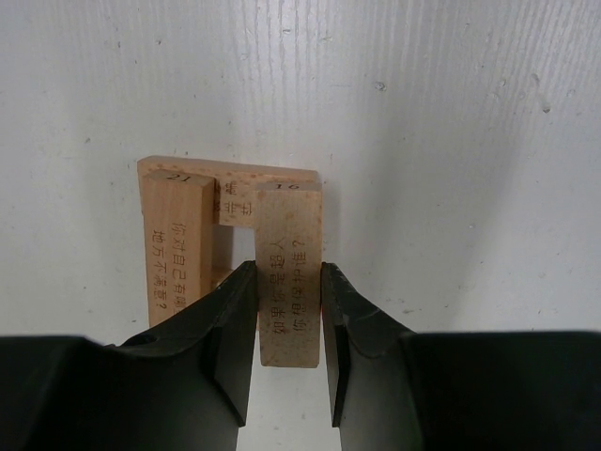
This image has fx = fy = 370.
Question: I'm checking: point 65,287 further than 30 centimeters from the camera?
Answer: no

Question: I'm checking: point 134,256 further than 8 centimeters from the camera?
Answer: yes

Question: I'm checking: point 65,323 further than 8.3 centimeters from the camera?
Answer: yes

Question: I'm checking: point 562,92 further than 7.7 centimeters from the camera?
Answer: yes

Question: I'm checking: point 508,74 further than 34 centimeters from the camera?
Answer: no

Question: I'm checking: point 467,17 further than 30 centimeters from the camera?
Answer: no

